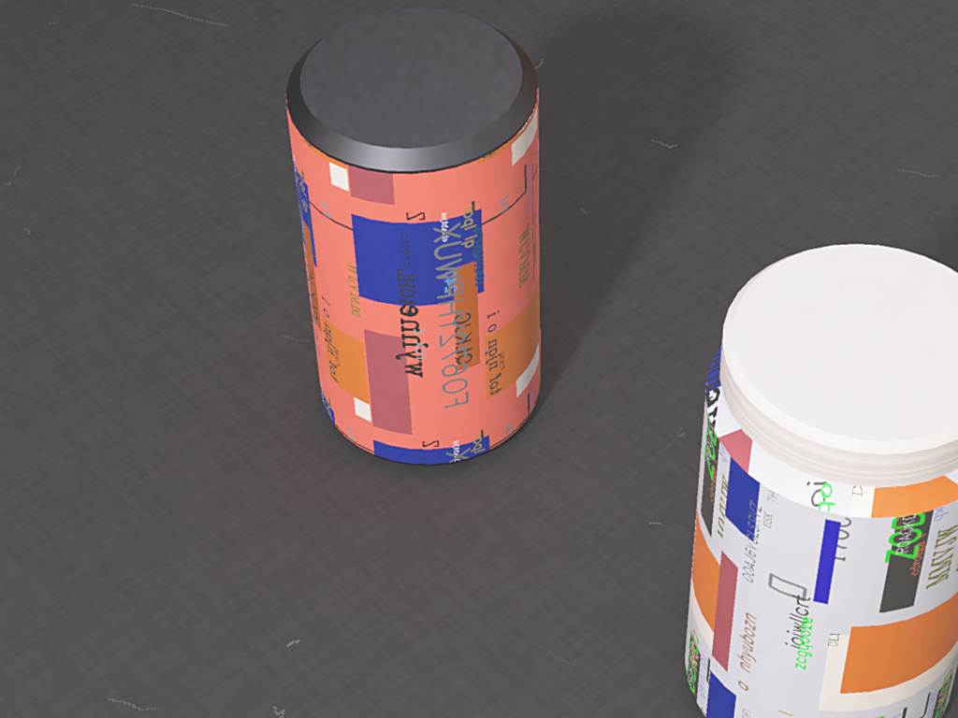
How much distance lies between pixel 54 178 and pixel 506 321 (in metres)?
0.204

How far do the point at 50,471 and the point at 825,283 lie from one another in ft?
0.830

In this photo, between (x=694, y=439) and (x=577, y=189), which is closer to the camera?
(x=694, y=439)

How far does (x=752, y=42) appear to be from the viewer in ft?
2.426

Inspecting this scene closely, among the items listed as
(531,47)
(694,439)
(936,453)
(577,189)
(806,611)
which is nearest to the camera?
(936,453)

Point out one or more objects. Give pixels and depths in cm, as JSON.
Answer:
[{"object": "jar", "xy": [830, 493], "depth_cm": 45.0}]

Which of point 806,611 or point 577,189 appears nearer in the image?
point 806,611

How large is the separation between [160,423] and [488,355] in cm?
11.0

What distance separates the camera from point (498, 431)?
0.601 meters

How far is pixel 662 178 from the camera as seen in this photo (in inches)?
27.20

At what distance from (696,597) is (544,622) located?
0.063 meters

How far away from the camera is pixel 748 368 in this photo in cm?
45.3

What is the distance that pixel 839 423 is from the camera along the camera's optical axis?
0.441m

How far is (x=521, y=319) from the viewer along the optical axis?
57.8 cm

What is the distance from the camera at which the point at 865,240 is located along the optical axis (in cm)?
66.7

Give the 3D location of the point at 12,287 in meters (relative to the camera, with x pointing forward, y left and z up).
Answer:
(0.663, 0.150, 0.023)

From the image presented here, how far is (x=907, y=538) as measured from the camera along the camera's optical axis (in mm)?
455

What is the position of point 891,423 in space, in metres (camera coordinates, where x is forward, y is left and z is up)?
(0.441, -0.088, -0.014)
